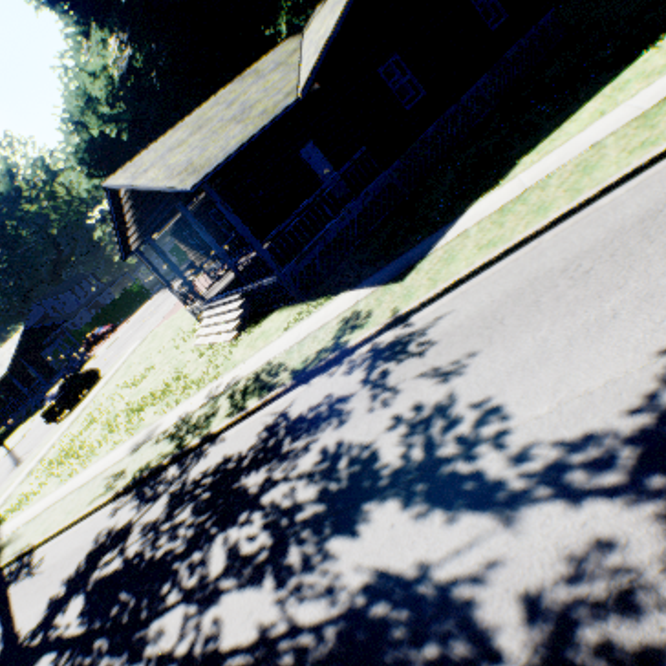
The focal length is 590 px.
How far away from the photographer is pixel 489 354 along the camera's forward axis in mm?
8035

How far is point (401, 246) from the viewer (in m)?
14.7

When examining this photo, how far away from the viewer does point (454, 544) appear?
5.74m

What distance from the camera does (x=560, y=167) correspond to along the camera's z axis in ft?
37.8

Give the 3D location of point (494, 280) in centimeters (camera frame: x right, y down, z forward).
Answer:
(248, -86, 973)

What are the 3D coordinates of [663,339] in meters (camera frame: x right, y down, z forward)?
(3.11, 0.04, 6.21)

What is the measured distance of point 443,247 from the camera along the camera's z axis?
40.1ft

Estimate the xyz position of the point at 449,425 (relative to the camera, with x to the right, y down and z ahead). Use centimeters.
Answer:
(132, 108, 732)

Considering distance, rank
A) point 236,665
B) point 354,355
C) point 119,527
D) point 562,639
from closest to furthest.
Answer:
point 562,639
point 236,665
point 354,355
point 119,527

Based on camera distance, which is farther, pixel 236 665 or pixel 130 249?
pixel 130 249

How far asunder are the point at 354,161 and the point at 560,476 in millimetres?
15029

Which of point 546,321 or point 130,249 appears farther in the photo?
point 130,249

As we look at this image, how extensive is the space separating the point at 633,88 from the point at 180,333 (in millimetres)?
21318

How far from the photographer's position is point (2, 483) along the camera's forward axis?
28.3 m

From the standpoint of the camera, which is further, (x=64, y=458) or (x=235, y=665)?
(x=64, y=458)

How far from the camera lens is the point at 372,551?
6.37 metres

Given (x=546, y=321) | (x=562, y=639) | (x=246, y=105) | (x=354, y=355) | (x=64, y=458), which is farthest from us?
(x=64, y=458)

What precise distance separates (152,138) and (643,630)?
36499 mm

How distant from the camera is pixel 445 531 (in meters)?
5.95

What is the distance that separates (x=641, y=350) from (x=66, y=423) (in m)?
29.0

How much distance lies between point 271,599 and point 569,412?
380 cm

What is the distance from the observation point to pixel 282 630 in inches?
246

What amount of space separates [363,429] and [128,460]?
29.9ft
